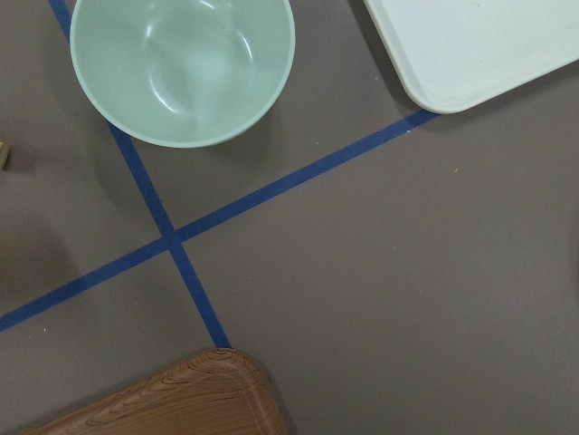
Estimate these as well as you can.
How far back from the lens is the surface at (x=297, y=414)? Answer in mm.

It's 299 mm away.

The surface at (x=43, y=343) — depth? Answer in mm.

About 296 mm.

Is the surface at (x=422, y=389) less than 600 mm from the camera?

yes

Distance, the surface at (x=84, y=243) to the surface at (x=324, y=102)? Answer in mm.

They're about 200 mm apart.

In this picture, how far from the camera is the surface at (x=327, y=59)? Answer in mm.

Around 308 mm.

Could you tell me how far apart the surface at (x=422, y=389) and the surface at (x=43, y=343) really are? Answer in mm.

Somewhere around 272 mm.

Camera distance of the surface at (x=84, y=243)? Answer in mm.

About 300 mm from the camera.

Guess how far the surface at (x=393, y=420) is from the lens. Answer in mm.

I'd say 301 mm.

